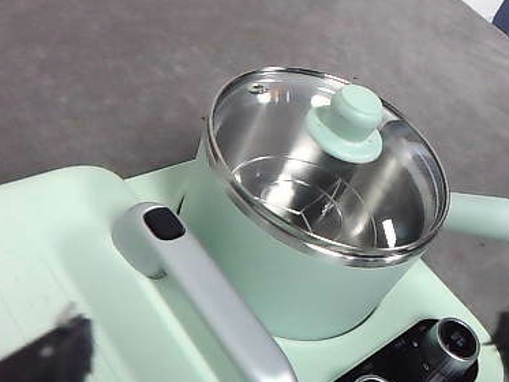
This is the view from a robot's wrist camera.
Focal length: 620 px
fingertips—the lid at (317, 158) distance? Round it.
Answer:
About 10 inches straight-line.
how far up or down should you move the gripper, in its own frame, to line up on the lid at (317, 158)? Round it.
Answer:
Go 2 inches down.
